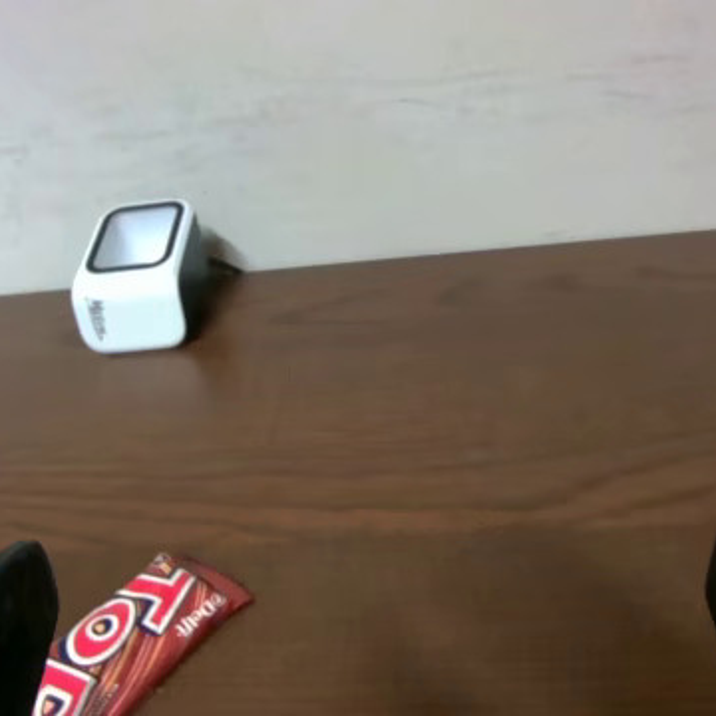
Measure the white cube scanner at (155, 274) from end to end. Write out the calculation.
True size: about 10.7 cm
Edge pixels: (74, 283), (208, 269)
Size in pixels = sqrt((208 - 74)^2 + (283 - 269)^2) = 135 px
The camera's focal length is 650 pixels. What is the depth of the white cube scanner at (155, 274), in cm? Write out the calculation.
Distance from the camera = focal length * true size / size in pixels = 650 * 10.7 / 135 = 51.5 cm
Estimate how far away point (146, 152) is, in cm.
55.9
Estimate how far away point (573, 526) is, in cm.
30.7
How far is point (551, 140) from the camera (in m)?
0.53
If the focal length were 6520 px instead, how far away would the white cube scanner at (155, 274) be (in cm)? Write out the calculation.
Distance from the camera = focal length * true size / size in pixels = 6520 * 10.7 / 135 = 516.8 cm
